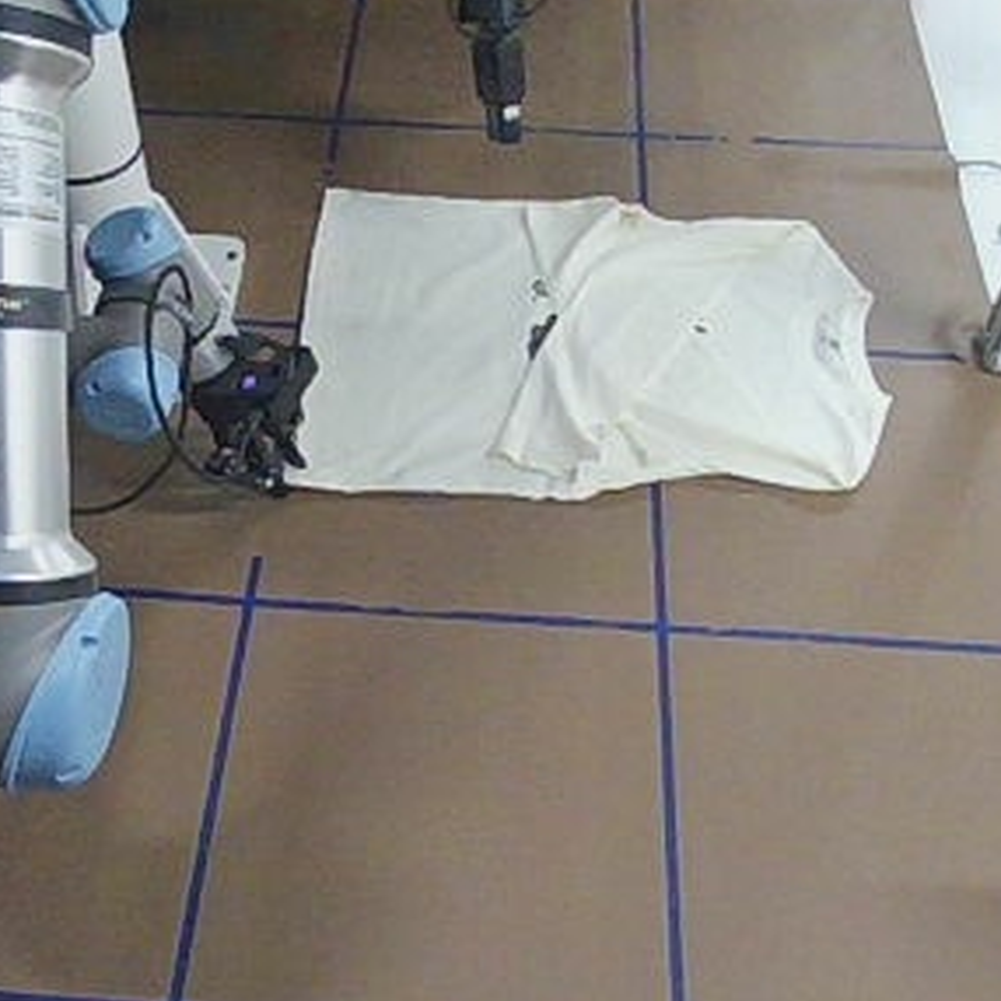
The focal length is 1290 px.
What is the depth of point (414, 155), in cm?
167.2
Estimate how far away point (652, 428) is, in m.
1.380
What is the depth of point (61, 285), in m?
0.710
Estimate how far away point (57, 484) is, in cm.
72.8
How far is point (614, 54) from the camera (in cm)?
180.3
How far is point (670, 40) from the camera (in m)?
1.838
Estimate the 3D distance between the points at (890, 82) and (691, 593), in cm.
96.7
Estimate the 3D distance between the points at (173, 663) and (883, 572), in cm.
69.9
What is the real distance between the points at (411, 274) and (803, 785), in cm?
76.8
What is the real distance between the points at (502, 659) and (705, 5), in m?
1.203
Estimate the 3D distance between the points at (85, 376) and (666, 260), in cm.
80.5
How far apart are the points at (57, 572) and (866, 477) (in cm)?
92.5
